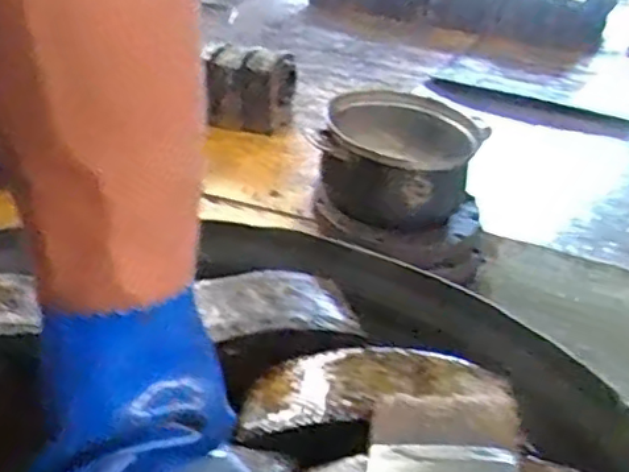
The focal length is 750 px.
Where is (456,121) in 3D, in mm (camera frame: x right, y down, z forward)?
(231, -185, 1206)

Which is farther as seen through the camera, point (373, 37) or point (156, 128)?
point (373, 37)

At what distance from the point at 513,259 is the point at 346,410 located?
3.146ft

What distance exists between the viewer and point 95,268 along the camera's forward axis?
27.7 cm

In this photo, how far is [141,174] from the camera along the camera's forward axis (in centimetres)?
26.9

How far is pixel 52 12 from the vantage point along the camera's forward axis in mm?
226

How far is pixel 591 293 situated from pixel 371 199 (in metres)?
0.426

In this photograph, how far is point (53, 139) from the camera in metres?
0.250

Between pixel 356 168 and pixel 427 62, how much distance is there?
67.61 inches

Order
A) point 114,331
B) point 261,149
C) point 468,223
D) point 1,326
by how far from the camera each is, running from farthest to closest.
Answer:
point 261,149 > point 468,223 > point 1,326 > point 114,331

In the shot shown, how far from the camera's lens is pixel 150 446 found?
12.02 inches

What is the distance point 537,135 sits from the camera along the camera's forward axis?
2.127m

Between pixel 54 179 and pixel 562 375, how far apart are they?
0.324 m

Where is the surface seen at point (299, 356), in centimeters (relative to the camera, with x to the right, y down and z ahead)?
(-0.9, 7.3, 45.1)

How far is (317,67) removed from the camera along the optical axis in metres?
2.704

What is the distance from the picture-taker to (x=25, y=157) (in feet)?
0.845

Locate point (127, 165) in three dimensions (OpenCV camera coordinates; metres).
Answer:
(-0.066, -0.025, 0.264)

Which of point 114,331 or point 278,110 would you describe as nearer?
point 114,331

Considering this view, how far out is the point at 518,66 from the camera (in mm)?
2566

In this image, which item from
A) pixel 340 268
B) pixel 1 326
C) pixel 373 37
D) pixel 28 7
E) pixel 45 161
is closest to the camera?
pixel 28 7

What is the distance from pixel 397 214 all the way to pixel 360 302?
22.13 inches

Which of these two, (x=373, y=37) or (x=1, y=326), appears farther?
(x=373, y=37)

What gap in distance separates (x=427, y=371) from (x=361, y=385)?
0.141ft
